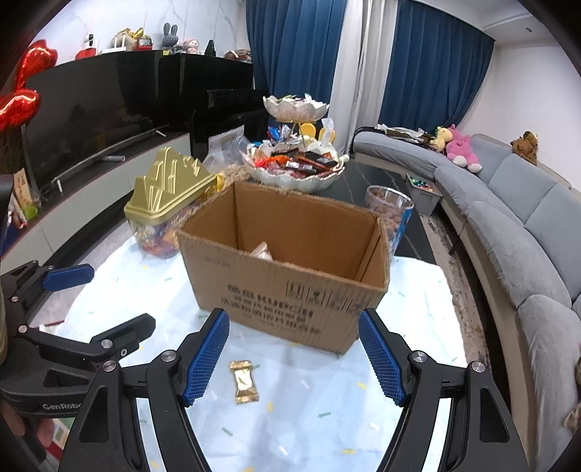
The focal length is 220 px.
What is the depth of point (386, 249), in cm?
23.7
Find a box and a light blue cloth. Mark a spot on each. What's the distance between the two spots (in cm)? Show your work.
Box: pixel (344, 282), depth: about 19.6 cm
Light blue cloth: pixel (287, 431), depth: about 20.0 cm
Offset across the image: about 19.3 cm
Depth offset = 20.0 - 19.6 = 0.4 cm
Total distance = sqrt(offset across the image^2 + depth offset^2) = sqrt(19.3^2 + 0.4^2) = 19.3 cm
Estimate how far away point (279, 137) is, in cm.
90.2
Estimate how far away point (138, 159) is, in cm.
107.3
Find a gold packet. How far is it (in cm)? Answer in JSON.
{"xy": [247, 392], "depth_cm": 23.0}
